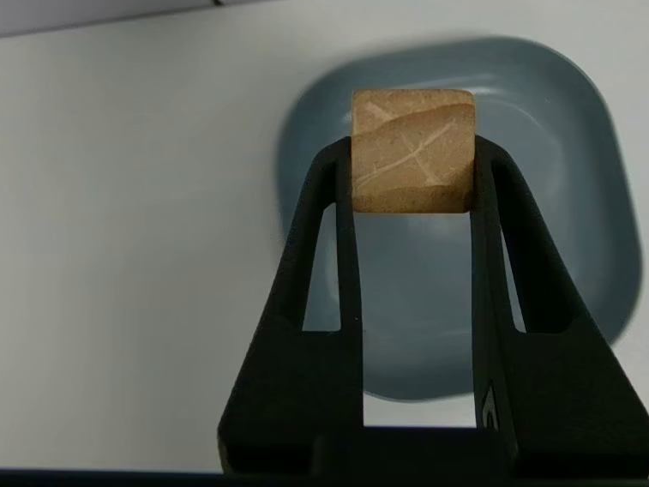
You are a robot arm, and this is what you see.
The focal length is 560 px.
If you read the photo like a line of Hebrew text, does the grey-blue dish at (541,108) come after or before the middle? Before.
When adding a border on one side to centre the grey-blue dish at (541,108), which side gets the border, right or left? Right.
